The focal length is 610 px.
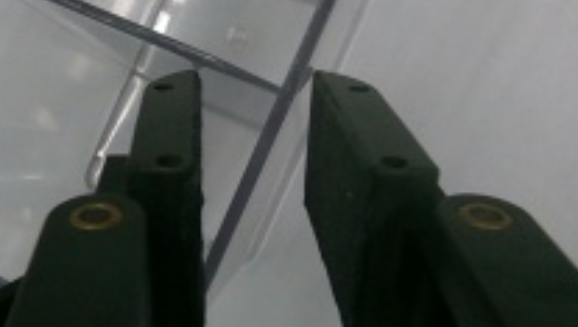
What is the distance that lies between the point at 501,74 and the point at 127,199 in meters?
0.14

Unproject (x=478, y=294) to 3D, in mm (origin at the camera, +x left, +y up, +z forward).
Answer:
(-20, -14, 68)

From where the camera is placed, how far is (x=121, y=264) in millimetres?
68

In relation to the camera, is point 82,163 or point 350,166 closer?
point 350,166

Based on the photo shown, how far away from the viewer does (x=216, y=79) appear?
0.614 ft

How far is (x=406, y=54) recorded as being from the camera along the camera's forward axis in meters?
0.19

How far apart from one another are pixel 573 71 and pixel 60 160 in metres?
0.16

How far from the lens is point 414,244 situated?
8.7 cm

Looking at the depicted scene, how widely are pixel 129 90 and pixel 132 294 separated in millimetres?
144

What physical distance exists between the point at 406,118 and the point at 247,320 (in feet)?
0.26

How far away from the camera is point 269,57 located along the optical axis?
0.19 m

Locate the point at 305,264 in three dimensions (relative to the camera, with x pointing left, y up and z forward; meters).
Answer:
(-0.004, -0.030, 0.187)

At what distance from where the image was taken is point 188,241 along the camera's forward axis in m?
0.08

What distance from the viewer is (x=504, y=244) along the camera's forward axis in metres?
0.08

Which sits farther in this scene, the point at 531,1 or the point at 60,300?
the point at 531,1

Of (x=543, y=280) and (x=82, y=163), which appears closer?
(x=543, y=280)

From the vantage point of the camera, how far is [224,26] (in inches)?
7.50
